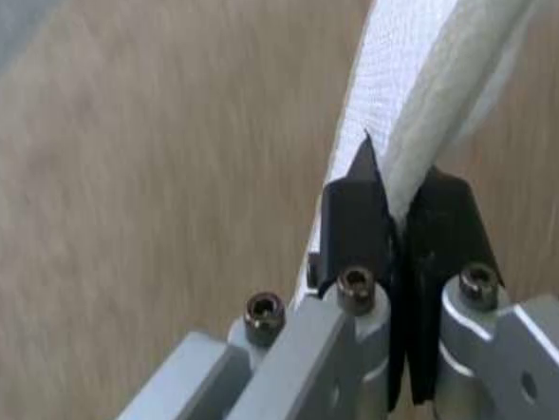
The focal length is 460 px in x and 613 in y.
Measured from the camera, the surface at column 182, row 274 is 25.5 cm away.
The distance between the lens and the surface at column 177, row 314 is 24.6 cm.
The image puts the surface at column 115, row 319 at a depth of 26.1 cm.
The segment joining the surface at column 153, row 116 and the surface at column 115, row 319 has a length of 11.1 cm.
